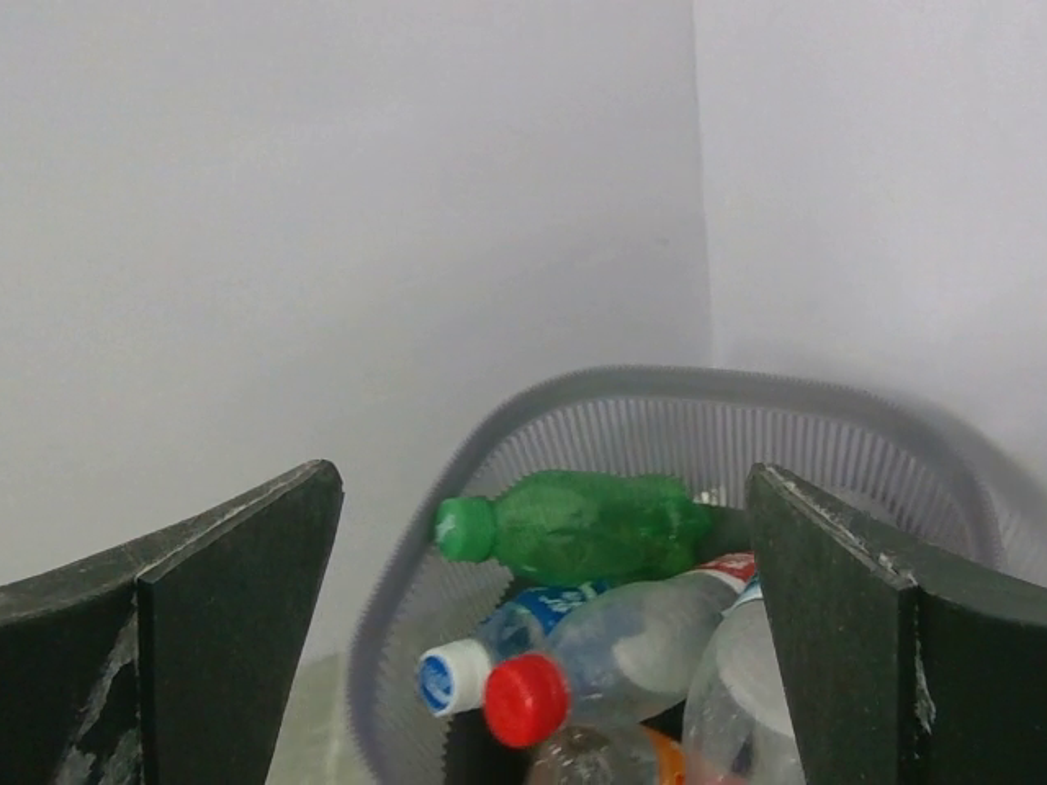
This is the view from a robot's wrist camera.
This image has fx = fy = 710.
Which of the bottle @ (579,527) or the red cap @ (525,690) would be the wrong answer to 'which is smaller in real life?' The bottle
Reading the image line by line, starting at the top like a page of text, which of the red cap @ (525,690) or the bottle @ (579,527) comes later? The red cap
